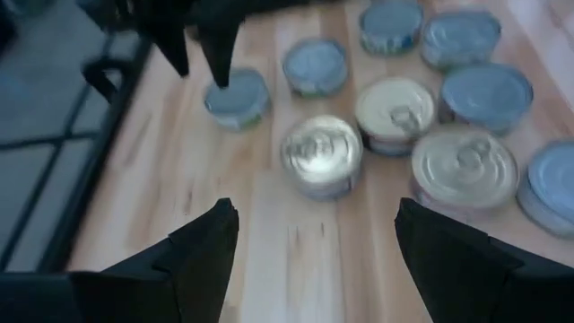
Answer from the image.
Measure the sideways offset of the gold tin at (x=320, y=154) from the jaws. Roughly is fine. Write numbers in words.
Twenty-one millimetres to the right.
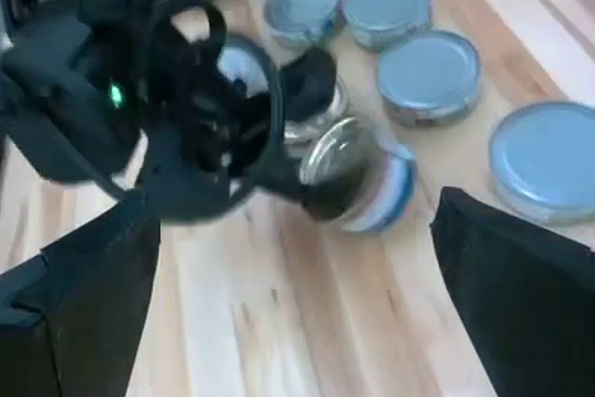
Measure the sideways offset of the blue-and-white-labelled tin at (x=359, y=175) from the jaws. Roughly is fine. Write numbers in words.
Sixty-five millimetres to the right.
